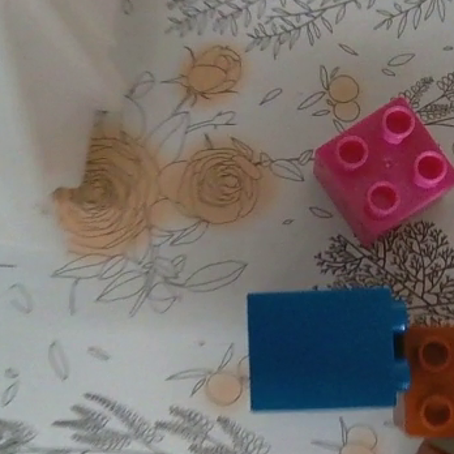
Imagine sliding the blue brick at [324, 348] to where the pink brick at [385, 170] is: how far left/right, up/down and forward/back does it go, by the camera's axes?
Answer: 2.0 centimeters to the right, 5.1 centimeters up, 1.6 centimeters forward
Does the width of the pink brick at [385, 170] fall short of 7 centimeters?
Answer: Yes
